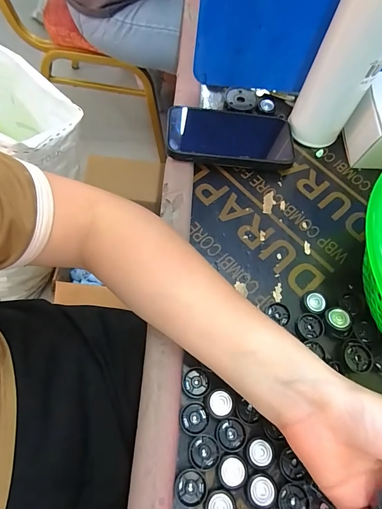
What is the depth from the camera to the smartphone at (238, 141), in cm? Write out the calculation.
Edge pixels: (167, 132), (293, 145)
Real span parallel to the image plane ≈ 14.9 cm
Span in pixels = √((293 − 167)² + (145 − 132)²) = 127 px
Focal length ≈ 320 px
Distance = focal length × real span / span in pixels = 320 × 14.9 / 127 = 37.5 cm
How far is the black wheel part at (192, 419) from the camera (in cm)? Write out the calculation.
Edge pixels: (194, 403), (194, 434)
Real span parallel to the image plane ≈ 2.6 cm
Span in pixels = 434 − 403 = 31 px
Distance = focal length × real span / span in pixels = 320 × 2.6 / 31 = 26.8 cm
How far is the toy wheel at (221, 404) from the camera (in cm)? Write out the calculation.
Edge pixels: (220, 389), (220, 418)
Real span parallel to the image plane ≈ 2.4 cm
Span in pixels = 418 − 389 = 29 px
Distance = focal length × real span / span in pixels = 320 × 2.4 / 29 = 26.5 cm
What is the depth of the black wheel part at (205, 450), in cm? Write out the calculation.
Edge pixels: (203, 435), (203, 470)
Real span parallel to the image plane ≈ 2.7 cm
Span in pixels = 470 − 435 = 35 px
Distance = focal length × real span / span in pixels = 320 × 2.7 / 35 = 24.7 cm
